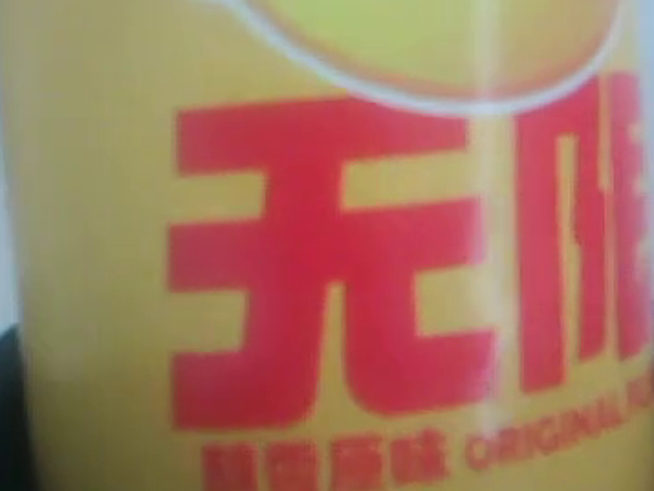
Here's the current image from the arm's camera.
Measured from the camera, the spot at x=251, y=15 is 70 mm away.
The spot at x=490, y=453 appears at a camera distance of 74 mm.
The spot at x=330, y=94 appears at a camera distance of 71 mm.
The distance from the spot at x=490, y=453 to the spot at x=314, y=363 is 16 mm.
